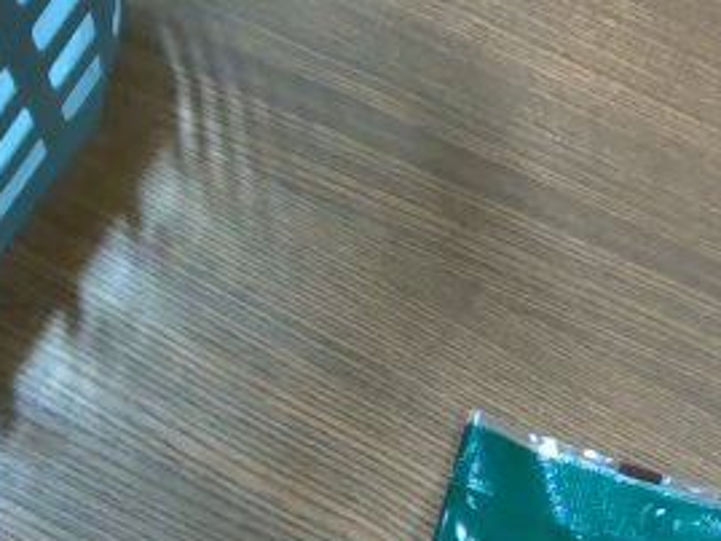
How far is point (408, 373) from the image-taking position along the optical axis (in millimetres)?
300

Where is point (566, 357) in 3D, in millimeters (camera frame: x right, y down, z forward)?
(73, 31, 304)

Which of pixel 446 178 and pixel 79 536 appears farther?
pixel 446 178

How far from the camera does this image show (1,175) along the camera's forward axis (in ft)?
0.794

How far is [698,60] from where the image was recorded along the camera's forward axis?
34.1 centimetres

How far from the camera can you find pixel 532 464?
0.953 feet

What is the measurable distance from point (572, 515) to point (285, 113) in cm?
17.3

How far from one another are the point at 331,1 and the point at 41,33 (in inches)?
5.63

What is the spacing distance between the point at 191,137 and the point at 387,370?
0.109 metres

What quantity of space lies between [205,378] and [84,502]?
0.167ft

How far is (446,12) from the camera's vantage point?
1.114 feet

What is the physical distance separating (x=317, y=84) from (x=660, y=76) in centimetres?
13.8

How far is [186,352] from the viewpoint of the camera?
298 millimetres

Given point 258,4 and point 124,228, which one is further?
point 258,4

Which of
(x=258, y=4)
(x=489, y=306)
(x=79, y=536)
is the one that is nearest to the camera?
(x=79, y=536)

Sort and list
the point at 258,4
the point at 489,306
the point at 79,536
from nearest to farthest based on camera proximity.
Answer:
the point at 79,536, the point at 489,306, the point at 258,4

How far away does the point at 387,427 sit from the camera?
29.4cm

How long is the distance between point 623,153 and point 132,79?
186 millimetres

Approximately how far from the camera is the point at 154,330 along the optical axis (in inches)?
11.77

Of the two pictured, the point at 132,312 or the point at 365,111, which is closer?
the point at 132,312

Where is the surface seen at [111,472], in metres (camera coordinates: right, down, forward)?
(-0.077, 0.063, 0.286)

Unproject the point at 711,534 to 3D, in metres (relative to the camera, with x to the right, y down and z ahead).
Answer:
(0.117, 0.088, 0.284)

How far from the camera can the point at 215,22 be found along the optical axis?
0.332 m
